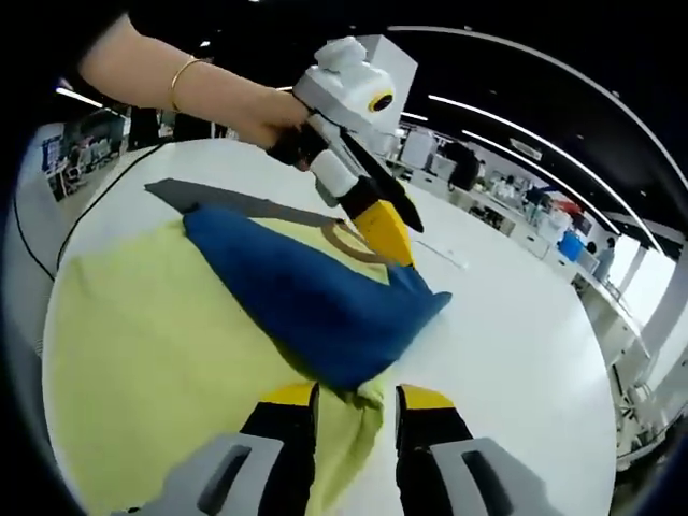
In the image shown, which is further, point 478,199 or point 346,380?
point 478,199

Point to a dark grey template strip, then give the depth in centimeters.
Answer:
[216,198], 34.2 centimeters

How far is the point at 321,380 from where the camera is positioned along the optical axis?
0.145 meters

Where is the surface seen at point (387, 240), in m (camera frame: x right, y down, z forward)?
(0.020, -0.021, 0.131)

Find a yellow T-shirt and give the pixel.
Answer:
[149,321]

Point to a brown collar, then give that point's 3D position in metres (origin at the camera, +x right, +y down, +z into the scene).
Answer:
(349, 242), at (-0.005, -0.047, 0.309)

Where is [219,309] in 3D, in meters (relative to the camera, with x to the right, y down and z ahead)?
(-0.113, 0.027, 0.168)

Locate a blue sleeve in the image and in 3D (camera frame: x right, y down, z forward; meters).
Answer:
(312, 296), at (-0.035, 0.017, 0.192)

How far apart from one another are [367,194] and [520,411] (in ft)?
0.777

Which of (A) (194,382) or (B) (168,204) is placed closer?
(A) (194,382)

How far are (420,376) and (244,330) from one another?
5.76 inches

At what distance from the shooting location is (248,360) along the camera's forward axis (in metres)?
0.141

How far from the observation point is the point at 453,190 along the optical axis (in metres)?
2.053

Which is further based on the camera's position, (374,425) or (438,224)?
(438,224)

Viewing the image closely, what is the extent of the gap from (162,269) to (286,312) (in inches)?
5.85

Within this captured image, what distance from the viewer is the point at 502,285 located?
14.14 inches

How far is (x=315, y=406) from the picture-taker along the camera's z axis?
0.286 feet

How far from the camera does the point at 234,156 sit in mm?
689

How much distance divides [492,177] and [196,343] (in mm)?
6085

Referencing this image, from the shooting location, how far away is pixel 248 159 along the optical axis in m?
0.667

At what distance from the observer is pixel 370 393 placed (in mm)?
123
